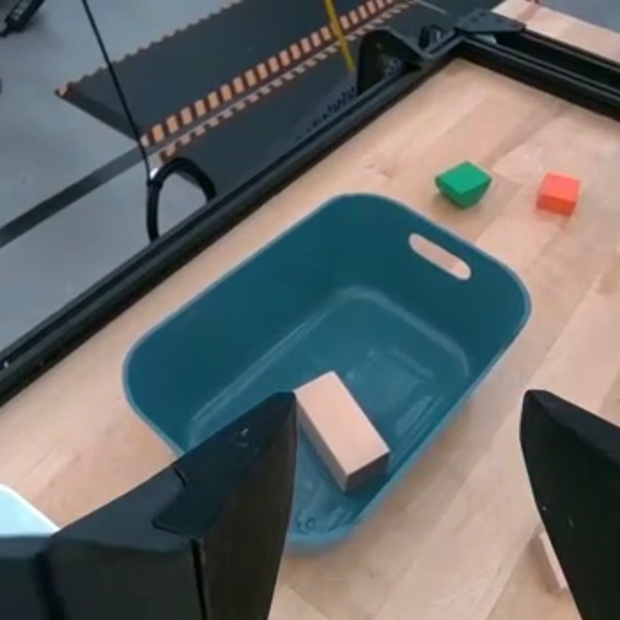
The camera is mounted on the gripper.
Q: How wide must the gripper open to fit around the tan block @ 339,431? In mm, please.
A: 33 mm
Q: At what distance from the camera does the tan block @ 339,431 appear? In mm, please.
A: 325 mm
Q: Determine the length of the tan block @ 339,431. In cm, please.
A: 6.7 cm
